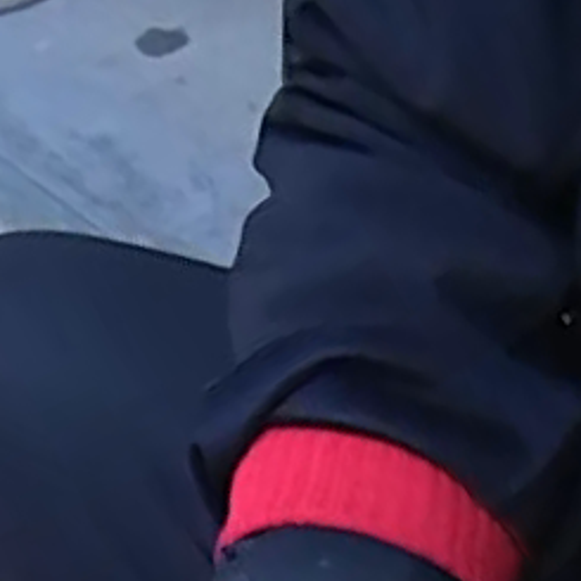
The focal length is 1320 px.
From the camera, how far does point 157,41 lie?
1.177 meters

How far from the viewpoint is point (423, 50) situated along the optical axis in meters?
0.351

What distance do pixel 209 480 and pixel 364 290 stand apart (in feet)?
0.204

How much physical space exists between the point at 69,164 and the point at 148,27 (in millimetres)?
169

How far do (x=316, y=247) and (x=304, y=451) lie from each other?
63 mm

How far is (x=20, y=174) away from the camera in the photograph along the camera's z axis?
3.616 feet

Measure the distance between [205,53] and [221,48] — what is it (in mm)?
15

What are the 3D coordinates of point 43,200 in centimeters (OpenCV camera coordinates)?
(-20.4, -7.5, 108.6)

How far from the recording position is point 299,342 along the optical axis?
0.322 meters

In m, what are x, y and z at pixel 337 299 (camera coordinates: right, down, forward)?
(0.012, 0.002, 0.333)

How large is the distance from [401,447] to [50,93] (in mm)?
876

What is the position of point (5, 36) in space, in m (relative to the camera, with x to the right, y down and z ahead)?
(-0.254, -0.226, 1.176)

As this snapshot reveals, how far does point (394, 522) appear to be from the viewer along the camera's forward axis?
0.297 m

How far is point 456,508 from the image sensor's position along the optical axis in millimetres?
310

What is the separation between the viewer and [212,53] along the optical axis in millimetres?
1157

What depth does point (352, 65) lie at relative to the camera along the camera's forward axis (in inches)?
14.64

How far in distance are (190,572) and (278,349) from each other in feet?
0.678

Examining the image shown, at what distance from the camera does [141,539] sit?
19.74 inches
